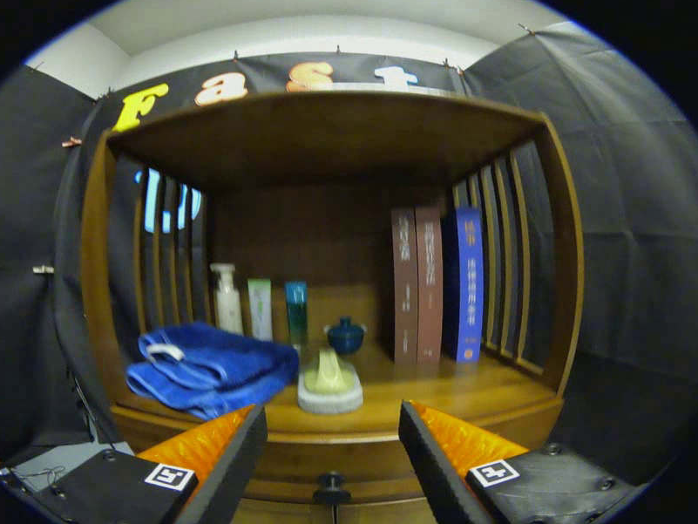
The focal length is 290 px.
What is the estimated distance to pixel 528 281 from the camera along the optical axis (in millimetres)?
336

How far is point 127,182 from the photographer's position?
32.86 inches

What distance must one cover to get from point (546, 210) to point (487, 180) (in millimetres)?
485

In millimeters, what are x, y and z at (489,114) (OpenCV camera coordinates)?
(160, -197, 253)

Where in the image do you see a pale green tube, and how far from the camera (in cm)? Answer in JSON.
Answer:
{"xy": [260, 309], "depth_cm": 48.5}

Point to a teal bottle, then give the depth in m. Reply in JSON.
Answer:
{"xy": [296, 311], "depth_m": 0.489}

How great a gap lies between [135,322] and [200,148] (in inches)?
36.89

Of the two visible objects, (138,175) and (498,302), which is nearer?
(498,302)

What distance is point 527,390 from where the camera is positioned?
26.5 centimetres

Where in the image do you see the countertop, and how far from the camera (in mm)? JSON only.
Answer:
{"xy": [457, 391], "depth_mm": 296}

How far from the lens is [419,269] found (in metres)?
0.413

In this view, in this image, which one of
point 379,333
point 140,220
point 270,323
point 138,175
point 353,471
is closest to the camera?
point 353,471

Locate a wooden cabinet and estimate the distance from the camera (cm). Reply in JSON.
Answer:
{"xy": [557, 255], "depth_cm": 26.3}

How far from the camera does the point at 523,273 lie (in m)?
0.339

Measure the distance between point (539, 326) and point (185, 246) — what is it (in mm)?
977

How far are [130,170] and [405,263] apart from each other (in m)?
1.128

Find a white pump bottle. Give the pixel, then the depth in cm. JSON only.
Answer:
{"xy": [227, 299], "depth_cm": 47.7}

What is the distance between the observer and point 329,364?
0.290 metres

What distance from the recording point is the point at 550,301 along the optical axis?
705 millimetres

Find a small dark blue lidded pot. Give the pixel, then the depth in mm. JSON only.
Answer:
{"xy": [345, 336], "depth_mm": 453}

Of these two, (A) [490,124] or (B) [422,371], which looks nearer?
(A) [490,124]

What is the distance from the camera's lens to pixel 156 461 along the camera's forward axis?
2.28 inches

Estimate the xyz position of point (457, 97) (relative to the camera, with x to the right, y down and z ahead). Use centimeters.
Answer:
(11.6, -20.2, 23.5)
